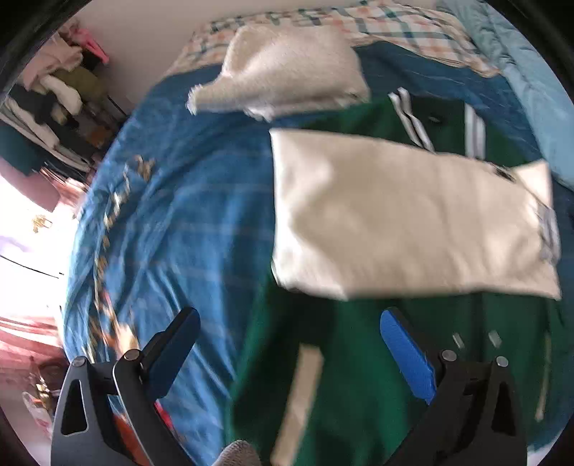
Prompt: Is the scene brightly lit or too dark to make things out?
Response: Brightly lit

Prompt: Work out how far the fluffy off-white folded garment located at 287,75 is from the camera's viewpoint. Give it in millimetres. No need to be exact.
Response: 286 millimeters

Prompt: The surface at 296,293 is how far from the camera? Give it in millimetres. No need to be exact.
Response: 247 millimeters

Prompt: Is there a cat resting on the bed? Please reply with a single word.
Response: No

Prompt: How far is the fluffy off-white folded garment located at 287,75 from the surface at 176,284? Give it in millimetres. No need to be exact.
Response: 370 millimeters

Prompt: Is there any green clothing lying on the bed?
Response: Yes, dark green clothing

Prompt: What's the z-distance of the surface at 441,235 from the camera? Give it in millimetres. No need to be exact.
Response: 231 millimeters

